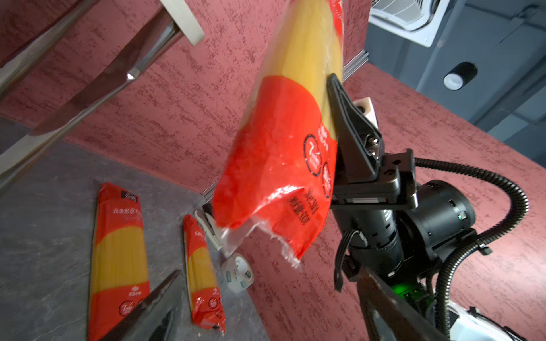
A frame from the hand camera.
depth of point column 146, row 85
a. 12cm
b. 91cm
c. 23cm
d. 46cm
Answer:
d.
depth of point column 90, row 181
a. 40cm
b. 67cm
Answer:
a.
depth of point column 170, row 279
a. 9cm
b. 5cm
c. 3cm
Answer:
a.
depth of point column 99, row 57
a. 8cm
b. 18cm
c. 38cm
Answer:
c.
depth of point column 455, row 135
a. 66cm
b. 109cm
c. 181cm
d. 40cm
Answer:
a.
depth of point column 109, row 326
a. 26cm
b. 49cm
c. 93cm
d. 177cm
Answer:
a.
